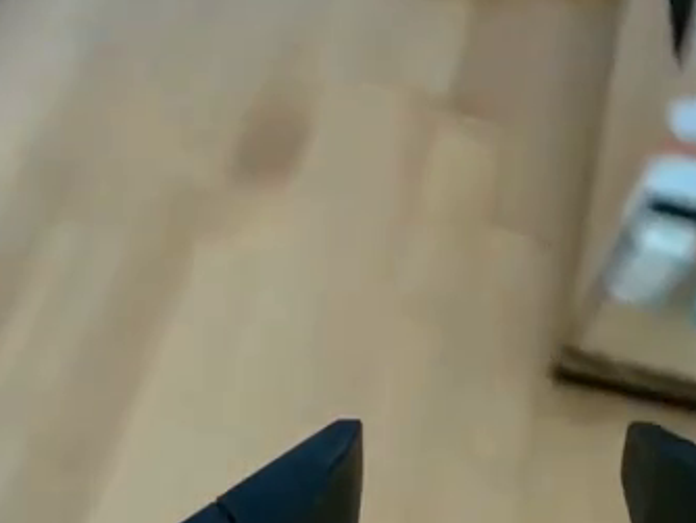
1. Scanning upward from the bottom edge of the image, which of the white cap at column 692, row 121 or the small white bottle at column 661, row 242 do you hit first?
the small white bottle
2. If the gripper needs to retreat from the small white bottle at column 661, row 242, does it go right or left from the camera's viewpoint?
left
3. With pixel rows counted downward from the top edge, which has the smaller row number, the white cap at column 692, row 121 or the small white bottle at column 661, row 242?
the white cap
